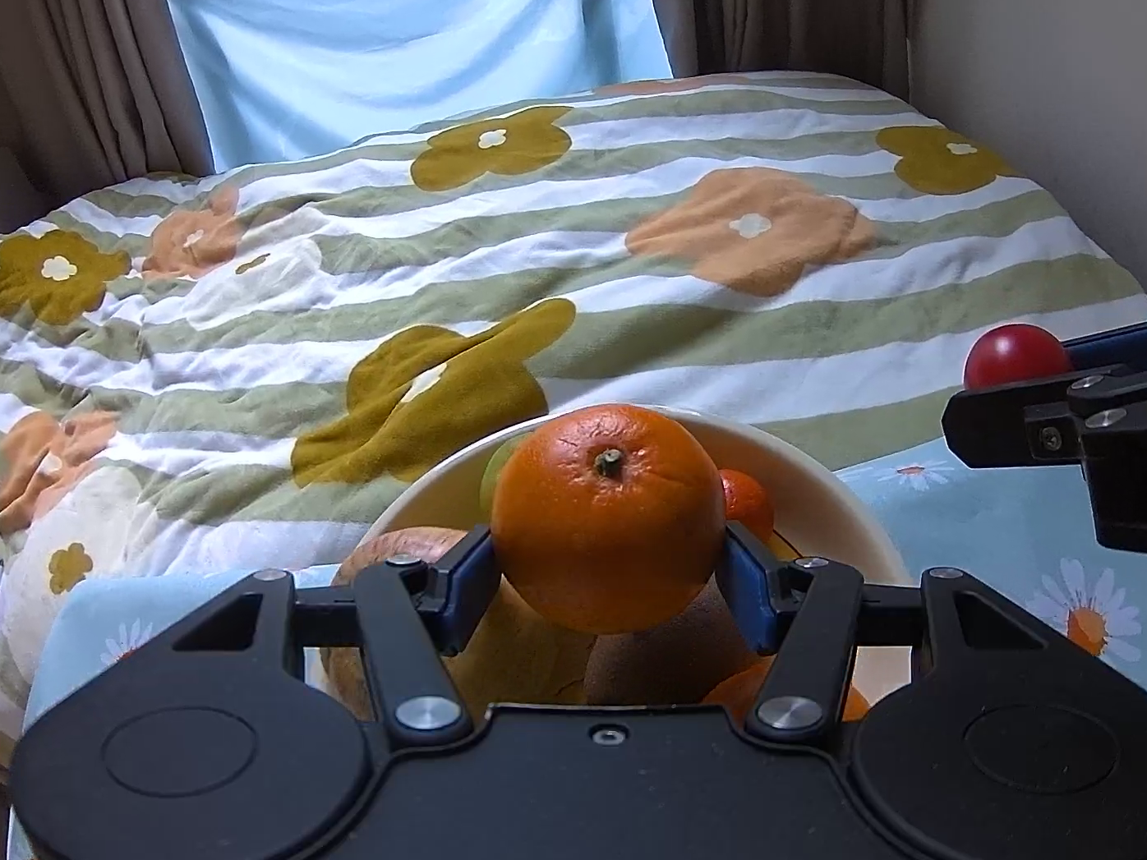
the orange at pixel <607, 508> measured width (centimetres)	5.1
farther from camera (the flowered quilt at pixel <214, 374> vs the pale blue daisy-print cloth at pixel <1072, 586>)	flowered quilt
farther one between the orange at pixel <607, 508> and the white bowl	white bowl
